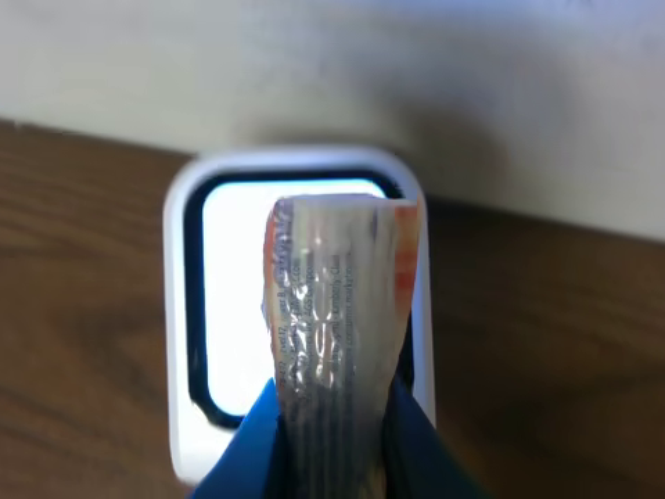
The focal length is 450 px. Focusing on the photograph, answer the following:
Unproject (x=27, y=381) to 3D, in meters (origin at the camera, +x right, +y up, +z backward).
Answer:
(-0.141, -0.061, -0.203)

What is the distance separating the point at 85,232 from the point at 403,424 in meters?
0.217

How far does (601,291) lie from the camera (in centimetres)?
23.6

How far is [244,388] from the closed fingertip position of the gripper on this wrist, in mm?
58

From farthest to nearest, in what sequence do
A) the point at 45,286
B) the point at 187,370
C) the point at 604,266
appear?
the point at 604,266, the point at 45,286, the point at 187,370

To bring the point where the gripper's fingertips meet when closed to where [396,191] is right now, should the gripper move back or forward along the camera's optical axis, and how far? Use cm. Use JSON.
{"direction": "forward", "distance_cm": 5.1}

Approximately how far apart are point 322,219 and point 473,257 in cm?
18.2

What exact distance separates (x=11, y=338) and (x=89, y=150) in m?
0.107

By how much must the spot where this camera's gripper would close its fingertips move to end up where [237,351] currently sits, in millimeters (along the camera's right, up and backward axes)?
(-29, 1, -52)

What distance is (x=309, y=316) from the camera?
2.90 inches

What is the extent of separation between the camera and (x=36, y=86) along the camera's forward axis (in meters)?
0.224

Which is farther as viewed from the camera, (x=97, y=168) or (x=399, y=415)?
(x=97, y=168)

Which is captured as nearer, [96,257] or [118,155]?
[96,257]

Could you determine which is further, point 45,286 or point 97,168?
point 97,168

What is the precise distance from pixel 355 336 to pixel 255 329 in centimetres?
7.9

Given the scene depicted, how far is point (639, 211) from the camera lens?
22.9cm

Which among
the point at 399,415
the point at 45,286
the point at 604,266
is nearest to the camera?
the point at 399,415

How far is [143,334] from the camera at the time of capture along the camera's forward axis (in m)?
0.214

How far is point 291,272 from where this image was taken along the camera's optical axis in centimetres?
7.4

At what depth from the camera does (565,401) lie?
21.5cm

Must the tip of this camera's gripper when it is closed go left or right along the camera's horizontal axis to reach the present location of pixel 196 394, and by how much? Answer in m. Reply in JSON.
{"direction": "left", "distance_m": 0.042}

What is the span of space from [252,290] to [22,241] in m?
0.156

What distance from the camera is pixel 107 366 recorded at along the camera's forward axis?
0.208 metres

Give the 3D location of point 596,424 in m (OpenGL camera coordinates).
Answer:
(0.124, -0.082, -0.212)

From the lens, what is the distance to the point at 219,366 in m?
0.146

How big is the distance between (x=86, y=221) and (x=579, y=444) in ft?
0.875

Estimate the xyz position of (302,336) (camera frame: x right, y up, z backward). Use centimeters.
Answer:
(-0.5, -1.4, -7.4)
